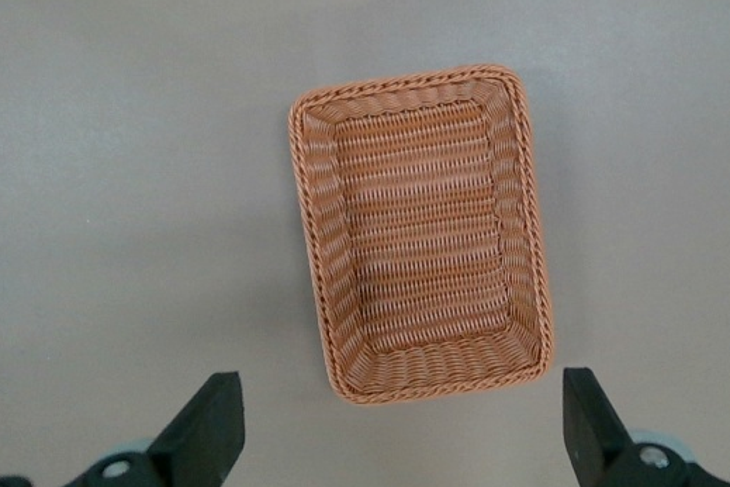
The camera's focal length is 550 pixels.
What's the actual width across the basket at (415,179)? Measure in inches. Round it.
10
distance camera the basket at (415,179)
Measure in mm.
615
